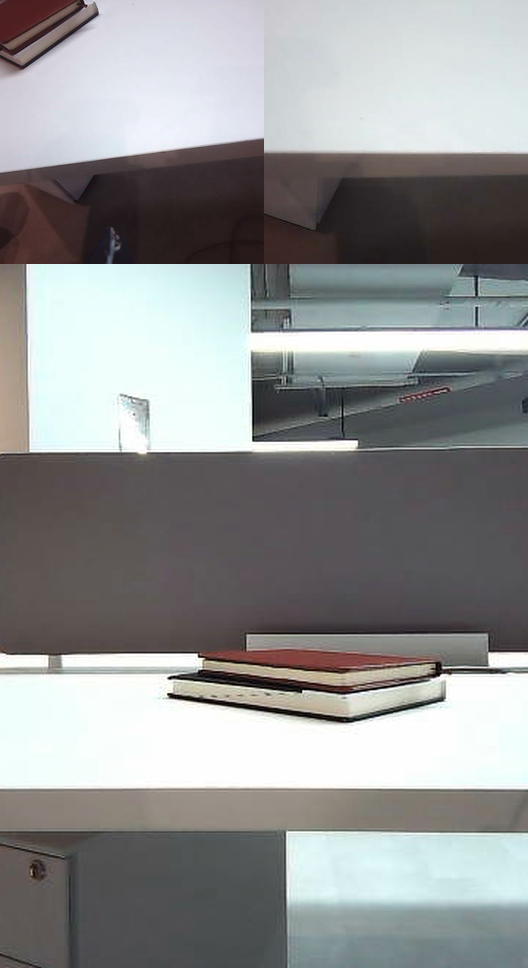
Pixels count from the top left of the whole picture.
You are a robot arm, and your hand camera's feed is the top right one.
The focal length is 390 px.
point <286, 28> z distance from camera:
0.281 m
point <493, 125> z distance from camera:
0.257 m
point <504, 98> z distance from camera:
0.278 m
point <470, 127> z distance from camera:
0.252 m
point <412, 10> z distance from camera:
0.326 m
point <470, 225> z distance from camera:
1.071 m
